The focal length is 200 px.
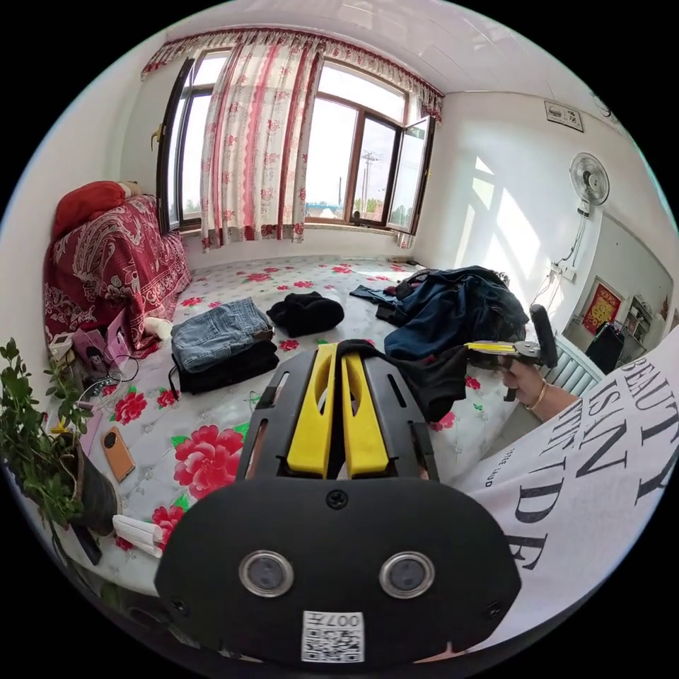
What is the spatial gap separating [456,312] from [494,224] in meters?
2.078

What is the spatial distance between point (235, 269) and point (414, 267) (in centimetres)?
241.4

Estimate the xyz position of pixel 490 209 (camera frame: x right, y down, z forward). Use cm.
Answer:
(186.2, -171.0, 171.7)

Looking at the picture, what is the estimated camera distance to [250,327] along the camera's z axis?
709 mm

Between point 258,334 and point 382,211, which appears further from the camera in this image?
point 382,211

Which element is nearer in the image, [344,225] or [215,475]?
[215,475]

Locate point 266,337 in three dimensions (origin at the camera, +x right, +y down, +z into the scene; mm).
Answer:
(-287, -32, 719)

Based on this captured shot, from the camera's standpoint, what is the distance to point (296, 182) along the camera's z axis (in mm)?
1565

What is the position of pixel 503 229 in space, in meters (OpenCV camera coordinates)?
(1.978, -1.424, 1.688)

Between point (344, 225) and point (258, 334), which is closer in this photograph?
point (258, 334)

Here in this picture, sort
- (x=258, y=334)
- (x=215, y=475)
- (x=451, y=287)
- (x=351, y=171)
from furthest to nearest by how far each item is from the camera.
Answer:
(x=351, y=171) > (x=451, y=287) > (x=258, y=334) > (x=215, y=475)

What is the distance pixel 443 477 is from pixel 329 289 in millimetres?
1397

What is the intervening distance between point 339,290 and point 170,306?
1.244 metres

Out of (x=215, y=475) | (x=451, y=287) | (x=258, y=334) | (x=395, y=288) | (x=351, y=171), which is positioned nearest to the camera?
(x=215, y=475)

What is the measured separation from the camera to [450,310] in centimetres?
90.8

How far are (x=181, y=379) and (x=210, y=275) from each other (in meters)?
1.497

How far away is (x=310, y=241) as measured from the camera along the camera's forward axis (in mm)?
2150

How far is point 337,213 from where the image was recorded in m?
2.344

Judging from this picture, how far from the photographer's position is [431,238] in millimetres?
2574

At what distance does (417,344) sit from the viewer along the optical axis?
88.5cm

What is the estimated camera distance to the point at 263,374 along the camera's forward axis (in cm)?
70.4

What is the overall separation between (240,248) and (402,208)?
2.270 m

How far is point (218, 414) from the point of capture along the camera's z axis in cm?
53.3
